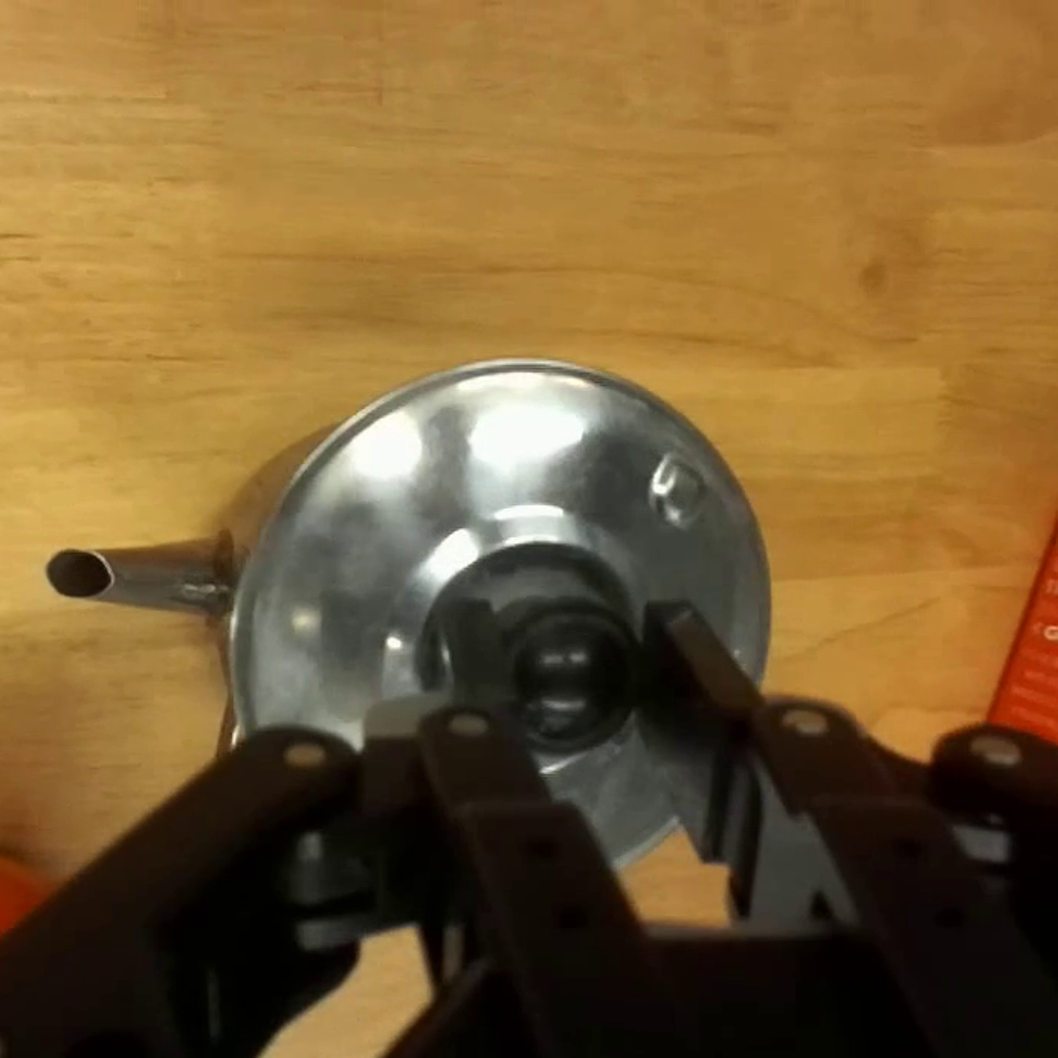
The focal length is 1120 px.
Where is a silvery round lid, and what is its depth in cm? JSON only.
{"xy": [519, 463], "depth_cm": 18.4}
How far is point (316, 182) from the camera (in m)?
0.34
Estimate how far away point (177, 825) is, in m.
0.11
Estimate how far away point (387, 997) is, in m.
0.40
